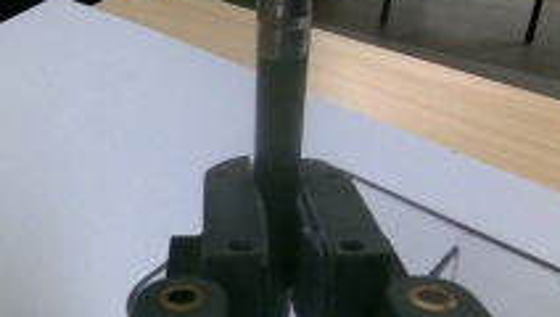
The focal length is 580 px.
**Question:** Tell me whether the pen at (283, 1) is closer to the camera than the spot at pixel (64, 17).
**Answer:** Yes.

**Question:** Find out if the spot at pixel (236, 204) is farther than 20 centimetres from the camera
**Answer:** No.

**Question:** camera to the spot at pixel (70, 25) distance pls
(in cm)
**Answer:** Around 45.9 centimetres.

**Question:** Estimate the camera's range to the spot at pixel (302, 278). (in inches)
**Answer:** Around 3.6 inches.

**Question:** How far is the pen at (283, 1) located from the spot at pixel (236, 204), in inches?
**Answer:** Around 1.3 inches.

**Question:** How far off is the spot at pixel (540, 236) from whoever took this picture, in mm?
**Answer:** Around 248 millimetres.

